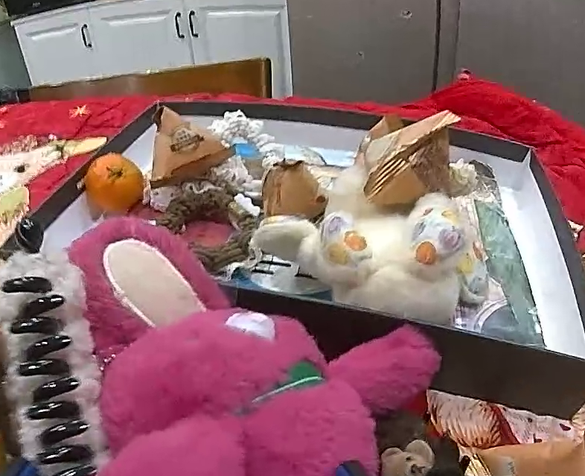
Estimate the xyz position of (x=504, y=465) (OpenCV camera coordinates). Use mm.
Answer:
(88, 81, 150)

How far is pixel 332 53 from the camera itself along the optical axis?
1.179 meters

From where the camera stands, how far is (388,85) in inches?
46.85

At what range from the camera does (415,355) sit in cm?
16.5

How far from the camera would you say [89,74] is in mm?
1811

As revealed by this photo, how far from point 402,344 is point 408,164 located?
8.0cm

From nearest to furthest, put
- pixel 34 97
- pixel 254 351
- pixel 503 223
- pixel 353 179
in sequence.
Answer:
pixel 254 351 < pixel 353 179 < pixel 503 223 < pixel 34 97

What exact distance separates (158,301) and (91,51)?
1.954 m

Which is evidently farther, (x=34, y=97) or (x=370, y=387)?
(x=34, y=97)

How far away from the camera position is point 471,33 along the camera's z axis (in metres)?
1.028

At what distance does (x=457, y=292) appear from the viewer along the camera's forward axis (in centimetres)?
18.4

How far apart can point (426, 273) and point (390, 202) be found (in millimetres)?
41

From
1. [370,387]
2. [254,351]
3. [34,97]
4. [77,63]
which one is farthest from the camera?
[77,63]

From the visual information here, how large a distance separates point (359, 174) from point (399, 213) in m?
0.041

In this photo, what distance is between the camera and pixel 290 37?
1.175 metres

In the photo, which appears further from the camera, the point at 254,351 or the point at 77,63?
the point at 77,63

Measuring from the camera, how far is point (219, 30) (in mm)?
1599

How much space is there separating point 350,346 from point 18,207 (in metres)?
0.280

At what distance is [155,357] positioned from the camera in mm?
108

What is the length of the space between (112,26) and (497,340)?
1.918 metres

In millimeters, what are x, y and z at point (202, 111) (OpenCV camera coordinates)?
(-71, -109, 375)

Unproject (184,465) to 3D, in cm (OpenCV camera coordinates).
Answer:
(-2.0, 4.4, 7.9)
